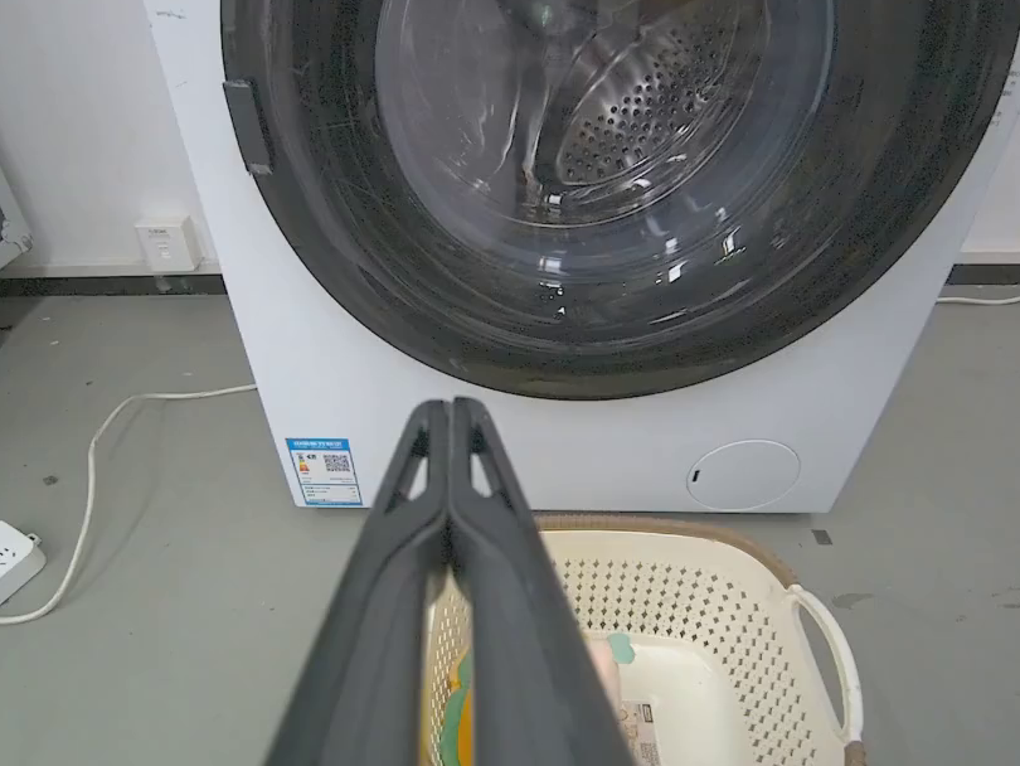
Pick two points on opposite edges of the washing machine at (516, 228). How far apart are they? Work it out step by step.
Physical size ≈ 59.8 cm
Endpoints: (203, 228), (969, 228)
Size in the image = 969 − 203 = 766 px
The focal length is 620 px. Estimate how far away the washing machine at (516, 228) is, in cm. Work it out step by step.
Depth = focal length × physical size / size in the image = 620 × 59.8 / 766 = 48.4 cm
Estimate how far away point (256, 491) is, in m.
0.782
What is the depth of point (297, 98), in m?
0.411
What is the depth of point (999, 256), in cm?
102.5
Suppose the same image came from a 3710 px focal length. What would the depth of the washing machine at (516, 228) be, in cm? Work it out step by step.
Depth = focal length × physical size / size in the image = 3710 × 59.8 / 766 = 289.6 cm
